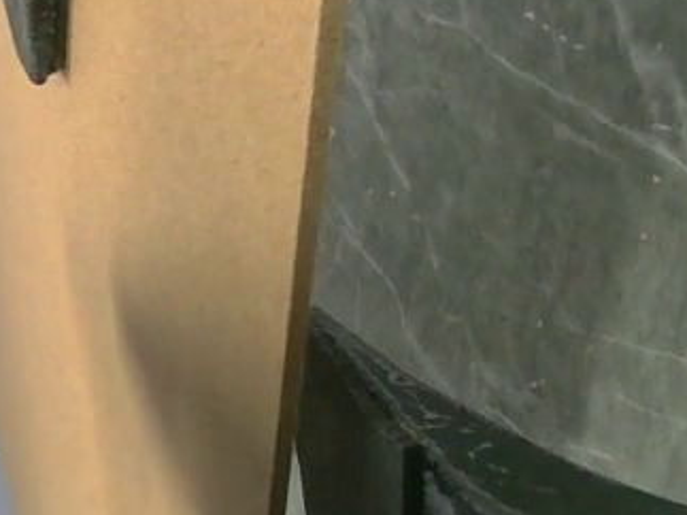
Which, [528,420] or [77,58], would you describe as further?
[528,420]

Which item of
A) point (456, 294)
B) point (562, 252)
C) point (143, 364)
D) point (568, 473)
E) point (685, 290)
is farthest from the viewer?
point (456, 294)

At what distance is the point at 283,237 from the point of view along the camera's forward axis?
0.307 feet

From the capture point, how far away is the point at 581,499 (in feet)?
0.255

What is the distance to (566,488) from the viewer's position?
8.1 centimetres

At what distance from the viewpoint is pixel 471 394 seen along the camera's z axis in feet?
1.485

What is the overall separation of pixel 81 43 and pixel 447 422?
8.6cm

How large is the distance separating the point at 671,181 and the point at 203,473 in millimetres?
304

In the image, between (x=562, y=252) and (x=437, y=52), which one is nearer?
(x=562, y=252)

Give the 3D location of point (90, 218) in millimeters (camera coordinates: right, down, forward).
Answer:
(-45, -7, 157)

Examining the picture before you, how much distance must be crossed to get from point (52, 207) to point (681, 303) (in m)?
0.275

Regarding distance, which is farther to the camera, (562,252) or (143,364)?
(562,252)

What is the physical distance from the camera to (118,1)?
12.4 cm

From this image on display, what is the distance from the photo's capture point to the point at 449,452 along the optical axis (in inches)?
3.46

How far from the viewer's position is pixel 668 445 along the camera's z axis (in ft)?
1.276

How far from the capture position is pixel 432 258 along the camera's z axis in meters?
0.470

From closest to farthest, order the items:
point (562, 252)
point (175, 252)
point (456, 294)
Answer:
point (175, 252)
point (562, 252)
point (456, 294)

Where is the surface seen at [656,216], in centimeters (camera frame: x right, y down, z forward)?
(11.9, -1.7, 39.3)

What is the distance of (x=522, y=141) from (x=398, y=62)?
88 millimetres

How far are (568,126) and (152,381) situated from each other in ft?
1.028

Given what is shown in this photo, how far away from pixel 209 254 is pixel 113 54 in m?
0.039

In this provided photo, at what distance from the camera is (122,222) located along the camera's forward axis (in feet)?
0.465

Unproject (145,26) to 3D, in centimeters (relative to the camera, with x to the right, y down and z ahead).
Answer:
(-2.6, -3.0, 11.7)
